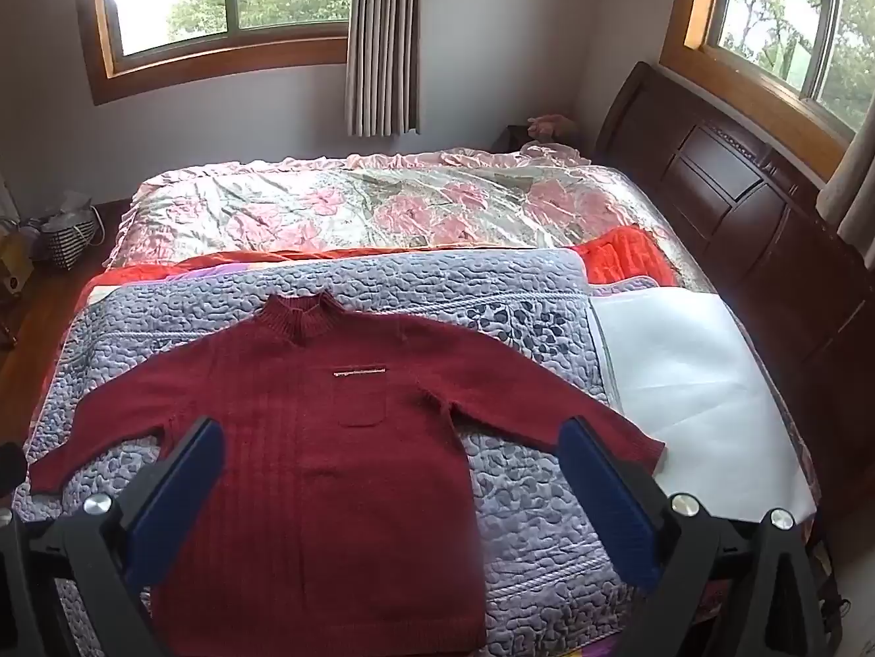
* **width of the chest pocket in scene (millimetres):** 88
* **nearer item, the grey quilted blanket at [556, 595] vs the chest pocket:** grey quilted blanket
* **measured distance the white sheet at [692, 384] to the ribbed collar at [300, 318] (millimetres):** 757
